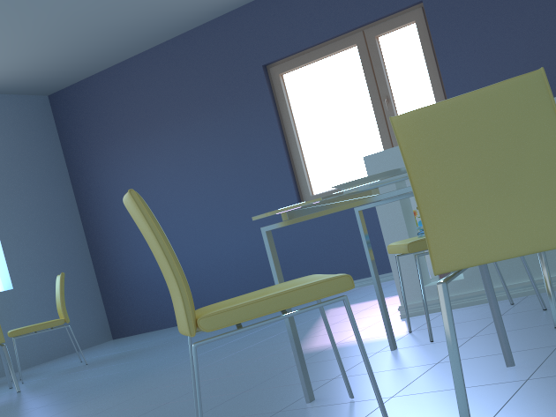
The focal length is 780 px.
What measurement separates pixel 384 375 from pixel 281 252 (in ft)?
13.9

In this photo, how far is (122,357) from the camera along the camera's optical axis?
18.4 feet

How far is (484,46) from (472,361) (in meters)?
3.76

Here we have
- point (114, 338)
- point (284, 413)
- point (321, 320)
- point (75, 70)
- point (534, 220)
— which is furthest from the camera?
point (114, 338)

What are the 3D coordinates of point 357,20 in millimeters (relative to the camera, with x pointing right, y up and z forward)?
(619, 1444, 6094)

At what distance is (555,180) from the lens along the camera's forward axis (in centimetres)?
160

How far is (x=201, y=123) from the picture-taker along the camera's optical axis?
6988 mm

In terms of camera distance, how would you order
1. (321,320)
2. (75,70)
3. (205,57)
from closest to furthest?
(321,320) < (205,57) < (75,70)

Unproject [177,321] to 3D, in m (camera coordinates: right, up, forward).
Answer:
(-0.25, -0.28, 1.94)

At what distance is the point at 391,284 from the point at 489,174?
4221 mm

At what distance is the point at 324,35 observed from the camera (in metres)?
6.26

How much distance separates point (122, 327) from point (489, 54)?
4.38m

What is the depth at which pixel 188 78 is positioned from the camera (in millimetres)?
7018

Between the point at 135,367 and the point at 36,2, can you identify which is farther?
the point at 36,2

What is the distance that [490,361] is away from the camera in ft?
7.37

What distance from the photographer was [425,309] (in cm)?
283

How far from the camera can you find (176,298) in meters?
1.88

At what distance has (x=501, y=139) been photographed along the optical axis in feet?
5.30

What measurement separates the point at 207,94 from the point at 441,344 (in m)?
4.59

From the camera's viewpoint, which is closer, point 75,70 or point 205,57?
point 205,57

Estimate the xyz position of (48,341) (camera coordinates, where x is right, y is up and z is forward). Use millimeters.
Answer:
(-2082, -1218, 7216)

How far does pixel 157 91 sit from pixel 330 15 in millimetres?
1856
